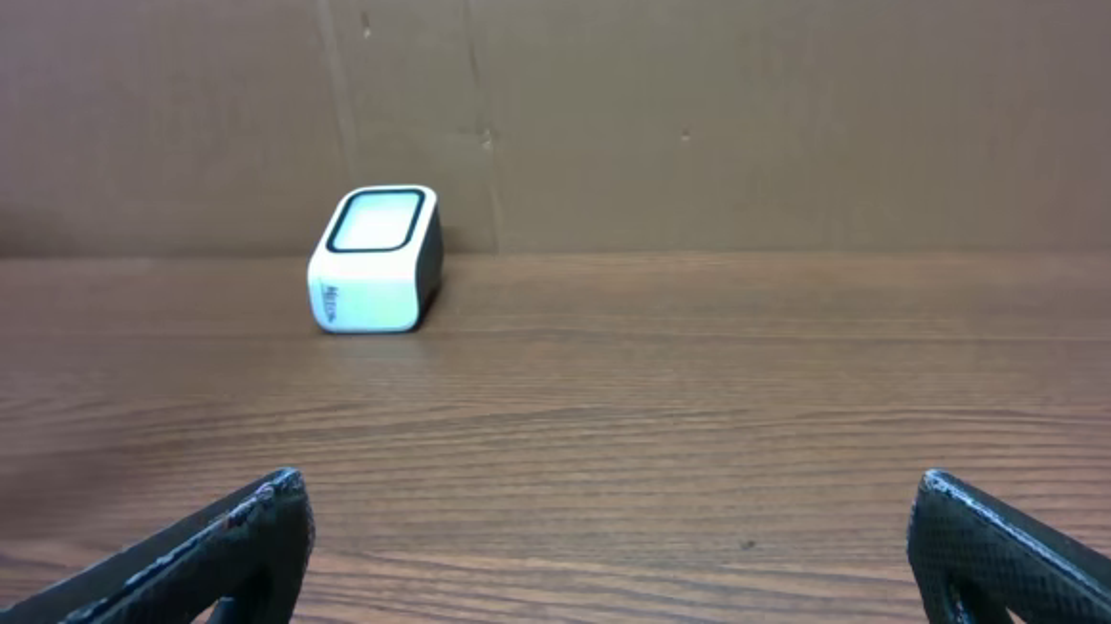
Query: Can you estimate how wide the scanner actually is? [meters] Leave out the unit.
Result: 0.110
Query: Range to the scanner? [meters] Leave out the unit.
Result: 0.498
